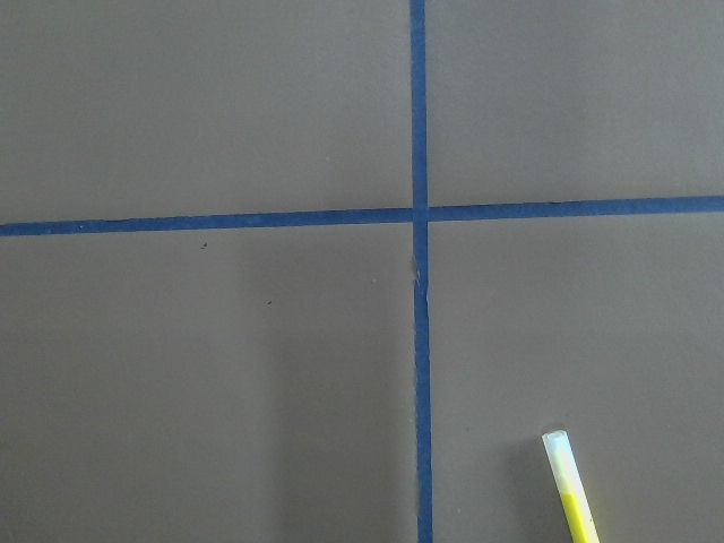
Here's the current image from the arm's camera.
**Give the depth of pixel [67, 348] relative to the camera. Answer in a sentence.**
I'd estimate 0.402 meters.

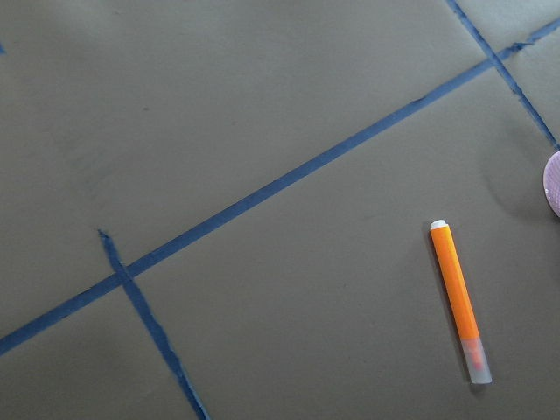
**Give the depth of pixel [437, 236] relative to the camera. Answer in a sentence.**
I'd estimate 0.343 meters.

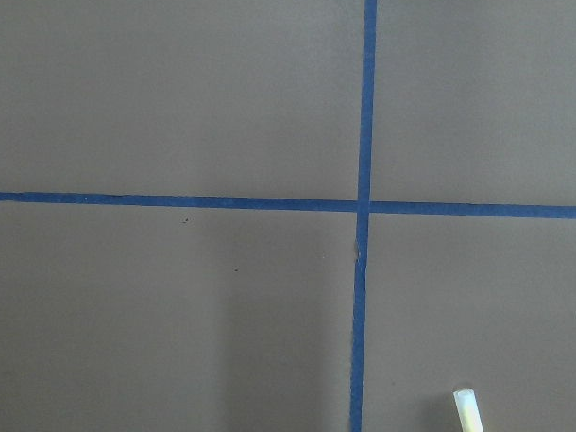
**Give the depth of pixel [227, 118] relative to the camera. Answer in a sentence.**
I'd estimate 0.393 meters.

